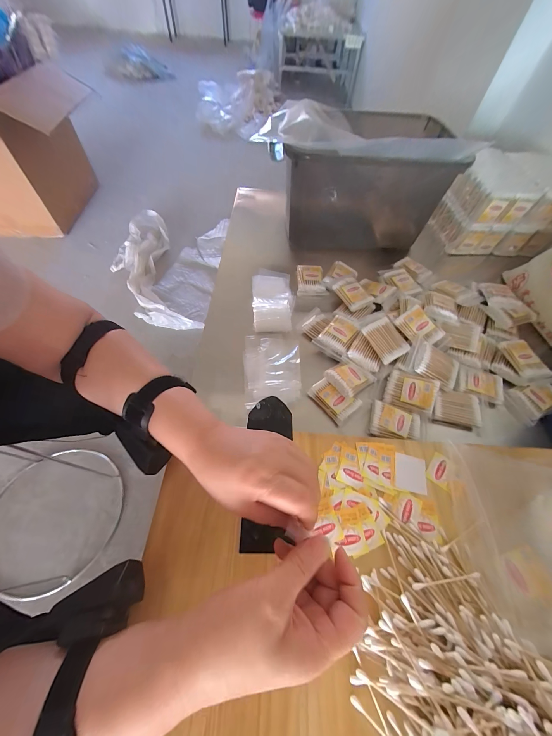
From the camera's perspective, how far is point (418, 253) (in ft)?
2.402

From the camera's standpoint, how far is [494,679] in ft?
0.692

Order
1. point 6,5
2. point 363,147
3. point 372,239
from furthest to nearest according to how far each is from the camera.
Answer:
point 6,5, point 372,239, point 363,147

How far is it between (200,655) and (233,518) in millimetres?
130

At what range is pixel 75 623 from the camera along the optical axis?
196mm

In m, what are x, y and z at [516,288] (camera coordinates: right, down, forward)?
(0.517, -0.171, 0.559)

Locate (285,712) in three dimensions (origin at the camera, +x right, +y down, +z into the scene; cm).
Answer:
(0.8, 29.0, 21.8)

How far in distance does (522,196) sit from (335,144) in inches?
15.90

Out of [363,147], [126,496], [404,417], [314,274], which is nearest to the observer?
[404,417]

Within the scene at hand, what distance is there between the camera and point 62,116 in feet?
3.491

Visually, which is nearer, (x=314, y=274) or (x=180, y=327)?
(x=314, y=274)

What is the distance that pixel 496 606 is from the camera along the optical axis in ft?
0.836

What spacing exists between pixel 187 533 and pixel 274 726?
0.165 meters

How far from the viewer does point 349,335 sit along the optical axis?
0.459 m

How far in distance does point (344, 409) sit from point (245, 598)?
0.912ft

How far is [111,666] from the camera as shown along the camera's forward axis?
176mm

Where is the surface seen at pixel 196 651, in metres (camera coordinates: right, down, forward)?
(-0.051, 0.182, 0.167)

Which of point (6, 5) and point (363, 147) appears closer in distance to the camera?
point (363, 147)

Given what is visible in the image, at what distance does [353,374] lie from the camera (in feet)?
1.401

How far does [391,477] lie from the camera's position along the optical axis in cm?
32.0

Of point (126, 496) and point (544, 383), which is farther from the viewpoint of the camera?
point (126, 496)

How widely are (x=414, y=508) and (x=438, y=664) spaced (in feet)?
0.402

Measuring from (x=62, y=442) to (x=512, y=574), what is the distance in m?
0.965
